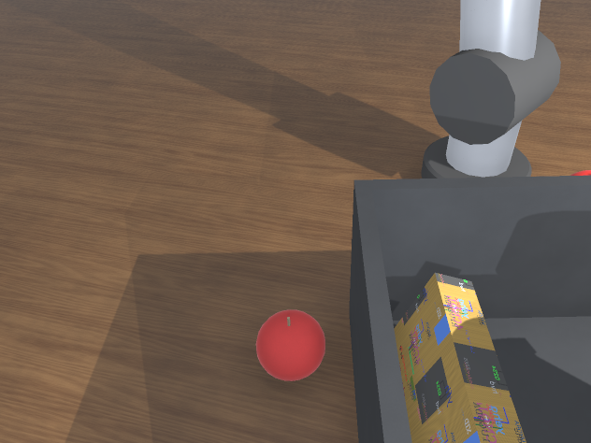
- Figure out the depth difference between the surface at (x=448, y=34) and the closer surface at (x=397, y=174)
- roughly 0.41 m
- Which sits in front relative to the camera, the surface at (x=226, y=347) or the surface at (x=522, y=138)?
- the surface at (x=226, y=347)
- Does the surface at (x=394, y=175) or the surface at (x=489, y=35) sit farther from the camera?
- the surface at (x=394, y=175)
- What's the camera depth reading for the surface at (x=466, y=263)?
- roughly 0.42 m
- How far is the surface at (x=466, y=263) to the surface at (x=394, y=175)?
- roughly 0.27 m
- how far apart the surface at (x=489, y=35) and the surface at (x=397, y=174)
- roughly 0.23 m
